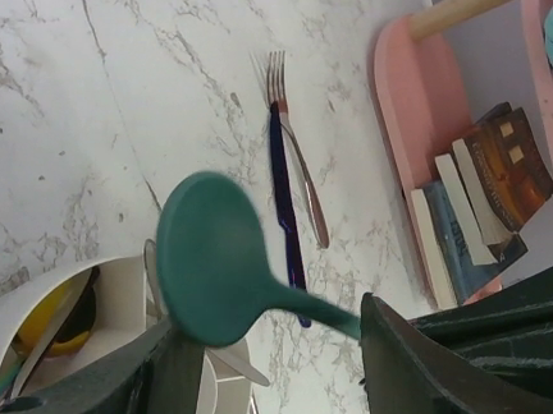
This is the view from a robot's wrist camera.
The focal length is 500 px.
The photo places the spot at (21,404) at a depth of 7.0 cm.
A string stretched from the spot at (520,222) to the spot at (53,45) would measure 51.9 cm.
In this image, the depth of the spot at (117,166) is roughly 37.4 cm.
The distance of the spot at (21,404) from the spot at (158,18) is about 39.4 cm.
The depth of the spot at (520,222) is 59.0 cm.
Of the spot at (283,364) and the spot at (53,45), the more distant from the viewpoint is the spot at (283,364).
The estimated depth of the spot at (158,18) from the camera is 41.6 cm.
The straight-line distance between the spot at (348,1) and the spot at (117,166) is 35.7 cm.
